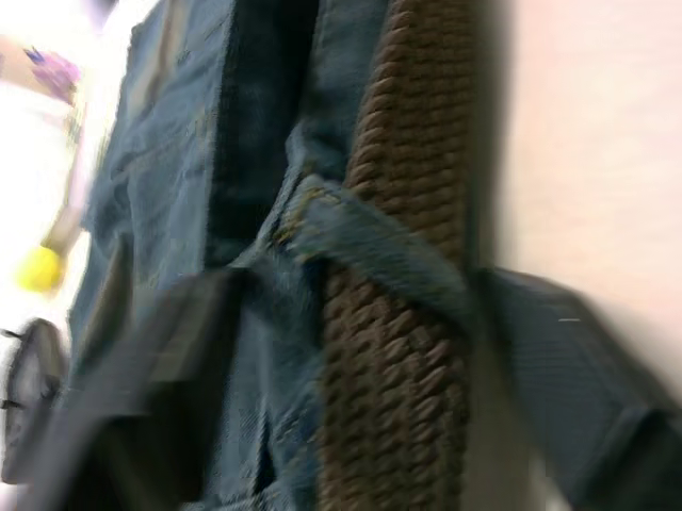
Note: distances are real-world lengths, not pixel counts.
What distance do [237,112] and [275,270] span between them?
69 mm

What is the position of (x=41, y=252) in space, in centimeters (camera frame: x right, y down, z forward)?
(-37.3, -0.6, 52.7)

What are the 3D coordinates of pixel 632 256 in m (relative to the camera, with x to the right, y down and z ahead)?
(0.055, 0.000, 0.078)

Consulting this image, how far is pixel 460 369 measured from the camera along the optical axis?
0.077m

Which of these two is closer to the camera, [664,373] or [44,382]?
[664,373]

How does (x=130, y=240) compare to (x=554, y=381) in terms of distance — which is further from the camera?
(x=130, y=240)

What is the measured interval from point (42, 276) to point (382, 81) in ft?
1.913

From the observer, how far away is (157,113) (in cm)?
23.2

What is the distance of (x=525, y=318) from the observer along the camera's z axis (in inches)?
2.95

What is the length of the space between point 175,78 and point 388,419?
216 millimetres

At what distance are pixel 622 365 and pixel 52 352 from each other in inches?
19.11

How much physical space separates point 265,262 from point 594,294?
6.6 centimetres

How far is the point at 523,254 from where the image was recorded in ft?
0.303

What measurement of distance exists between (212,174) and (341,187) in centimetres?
5.9

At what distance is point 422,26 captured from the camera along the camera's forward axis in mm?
102

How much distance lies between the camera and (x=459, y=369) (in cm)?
7.7

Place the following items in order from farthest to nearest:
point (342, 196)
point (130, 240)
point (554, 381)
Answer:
1. point (130, 240)
2. point (342, 196)
3. point (554, 381)

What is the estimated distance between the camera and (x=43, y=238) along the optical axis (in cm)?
55.1

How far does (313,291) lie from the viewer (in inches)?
3.49

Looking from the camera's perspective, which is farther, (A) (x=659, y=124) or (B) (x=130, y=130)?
(B) (x=130, y=130)

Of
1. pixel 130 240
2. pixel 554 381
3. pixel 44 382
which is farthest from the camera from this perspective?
pixel 44 382

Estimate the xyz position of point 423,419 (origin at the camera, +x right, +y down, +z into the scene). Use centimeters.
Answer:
(1.5, 2.9, 7.6)

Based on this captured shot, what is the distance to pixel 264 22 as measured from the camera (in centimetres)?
13.9
